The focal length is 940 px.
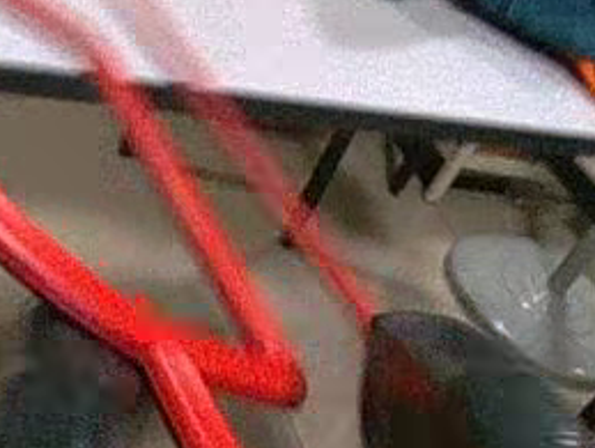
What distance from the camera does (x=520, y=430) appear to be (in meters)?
0.073

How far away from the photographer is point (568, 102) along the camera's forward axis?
0.637 m

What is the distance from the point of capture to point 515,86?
2.030 feet

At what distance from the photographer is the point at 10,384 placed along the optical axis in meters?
0.075

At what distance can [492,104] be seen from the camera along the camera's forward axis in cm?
58.6

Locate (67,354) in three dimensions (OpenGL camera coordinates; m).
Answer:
(-0.020, -0.012, -0.080)

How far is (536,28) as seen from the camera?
2.211ft

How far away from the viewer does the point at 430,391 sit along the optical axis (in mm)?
81

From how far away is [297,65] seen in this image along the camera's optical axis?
1.687ft

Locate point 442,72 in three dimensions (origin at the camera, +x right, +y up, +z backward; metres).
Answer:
(0.087, 0.093, -0.587)

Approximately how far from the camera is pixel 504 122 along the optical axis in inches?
22.79
